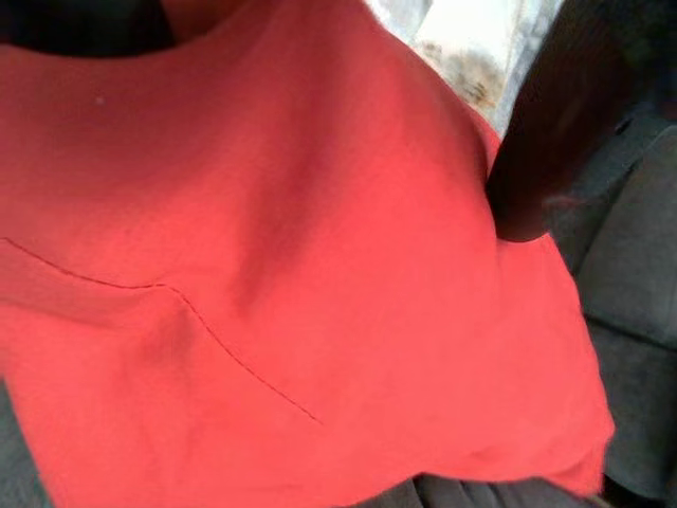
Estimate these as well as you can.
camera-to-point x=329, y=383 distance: 8.7cm.
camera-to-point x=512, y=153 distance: 7.5cm.
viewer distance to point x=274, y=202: 7.1cm.
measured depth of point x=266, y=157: 6.9cm.
